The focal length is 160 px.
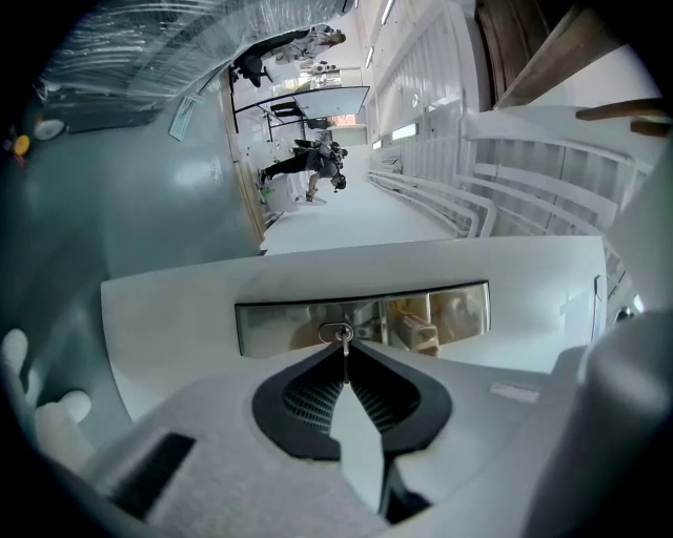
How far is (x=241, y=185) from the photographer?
1572 mm

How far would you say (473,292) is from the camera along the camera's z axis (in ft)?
0.51

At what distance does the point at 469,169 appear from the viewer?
120.9cm

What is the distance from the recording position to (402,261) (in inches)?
6.41

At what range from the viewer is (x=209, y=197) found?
1.05 meters

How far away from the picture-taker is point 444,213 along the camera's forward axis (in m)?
1.83

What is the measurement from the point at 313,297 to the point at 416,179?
3.06 metres

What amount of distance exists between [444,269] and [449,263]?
0.038 ft

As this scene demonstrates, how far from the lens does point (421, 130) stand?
1.90 m

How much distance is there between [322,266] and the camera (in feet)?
0.54

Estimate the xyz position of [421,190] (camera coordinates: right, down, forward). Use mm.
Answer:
(1408, -1287, 2323)

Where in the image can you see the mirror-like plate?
(421, 318)

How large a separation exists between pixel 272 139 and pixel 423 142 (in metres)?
2.79

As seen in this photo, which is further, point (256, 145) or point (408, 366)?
point (256, 145)

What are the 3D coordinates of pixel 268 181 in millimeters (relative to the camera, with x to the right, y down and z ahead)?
(-1168, -1482, 2404)

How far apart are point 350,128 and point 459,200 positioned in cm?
368.7

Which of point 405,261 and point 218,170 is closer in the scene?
point 405,261

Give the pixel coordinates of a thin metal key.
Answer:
(345, 349)

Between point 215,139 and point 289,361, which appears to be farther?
point 215,139
